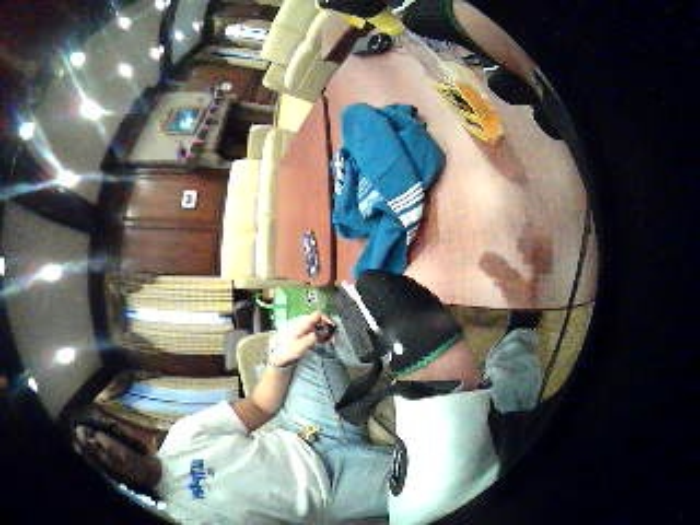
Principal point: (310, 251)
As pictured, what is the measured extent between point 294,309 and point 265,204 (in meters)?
0.972

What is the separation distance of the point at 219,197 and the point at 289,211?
2830 millimetres

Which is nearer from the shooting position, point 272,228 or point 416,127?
point 416,127

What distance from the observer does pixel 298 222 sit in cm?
70.4

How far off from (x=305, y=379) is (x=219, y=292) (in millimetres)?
2893

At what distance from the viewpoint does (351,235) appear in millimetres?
354

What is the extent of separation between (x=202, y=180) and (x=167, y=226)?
1.108 meters

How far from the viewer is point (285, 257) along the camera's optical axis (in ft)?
2.735

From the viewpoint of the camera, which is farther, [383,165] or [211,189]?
[211,189]

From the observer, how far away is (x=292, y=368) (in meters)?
0.397

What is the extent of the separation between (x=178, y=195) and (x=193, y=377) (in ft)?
11.591

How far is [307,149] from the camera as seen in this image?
0.672 metres

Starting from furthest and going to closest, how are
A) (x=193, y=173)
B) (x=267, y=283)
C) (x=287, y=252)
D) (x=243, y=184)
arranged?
(x=193, y=173) > (x=243, y=184) > (x=267, y=283) > (x=287, y=252)

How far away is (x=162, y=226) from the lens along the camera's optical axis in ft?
8.070

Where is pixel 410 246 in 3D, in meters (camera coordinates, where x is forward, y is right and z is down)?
(0.253, 0.163, -0.008)

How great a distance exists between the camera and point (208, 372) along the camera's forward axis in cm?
248.8

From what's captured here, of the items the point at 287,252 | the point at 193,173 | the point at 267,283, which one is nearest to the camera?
the point at 287,252

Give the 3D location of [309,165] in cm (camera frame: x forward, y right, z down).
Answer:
(64.2, -0.4, -35.0)

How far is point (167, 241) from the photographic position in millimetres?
2489

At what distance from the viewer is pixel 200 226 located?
9.127 ft

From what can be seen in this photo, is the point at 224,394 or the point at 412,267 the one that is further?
the point at 224,394

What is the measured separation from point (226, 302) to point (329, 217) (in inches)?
117.21

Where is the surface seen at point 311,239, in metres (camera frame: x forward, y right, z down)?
(0.568, 0.004, -0.039)
